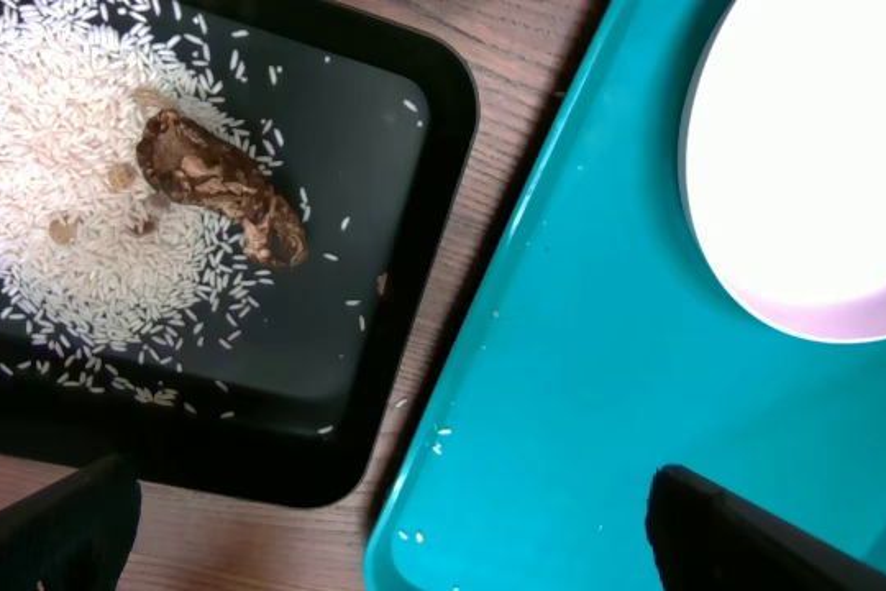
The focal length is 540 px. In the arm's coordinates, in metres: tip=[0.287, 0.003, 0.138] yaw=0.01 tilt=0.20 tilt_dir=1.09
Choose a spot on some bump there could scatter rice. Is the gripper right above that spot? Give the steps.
Bump there could scatter rice: at (33, 181)
Where the gripper would land: (361, 284)
Error right in the picture ≈ -0.127 m
Error up in the picture ≈ 0.043 m
Picture right, in the arm's axes = (cos(yaw), sin(yaw)) = (cos(0.01), sin(0.01)) = (1.000, 0.010)
Picture up, in the arm's axes = (-sin(yaw), cos(yaw)) = (-0.010, 1.000)
Move = error right * picture right + error up * picture up = -0.127 * (1.000, 0.010) + 0.043 * (-0.010, 1.000) = (-0.127, 0.042) m
Target = tip + move = (0.287, 0.003) + (-0.127, 0.042) = (0.160, 0.045) m
Distance to move = sqrt((-0.127)^2 + 0.042^2) = 0.134 m
Lined up (within 0.02 m)? 0.134 >= 0.02, so no
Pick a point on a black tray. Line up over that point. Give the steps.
Black tray: at (419, 133)
Where the gripper would land: (361, 284)
Error right in the picture ≈ 0.023 m
Error up in the picture ≈ 0.063 m
Picture right, in the arm's axes = (cos(yaw), sin(yaw)) = (cos(0.01), sin(0.01)) = (1.000, 0.010)
Picture up, in the arm's axes = (-sin(yaw), cos(yaw)) = (-0.010, 1.000)
Move = error right * picture right + error up * picture up = 0.023 * (1.000, 0.010) + 0.063 * (-0.010, 1.000) = (0.022, 0.063) m
Target = tip + move = (0.287, 0.003) + (0.022, 0.063) = (0.309, 0.066) m
Distance to move = sqrt(0.022^2 + 0.063^2) = 0.067 m
Already lined up (within 0.02 m)? 0.067 >= 0.02, so no
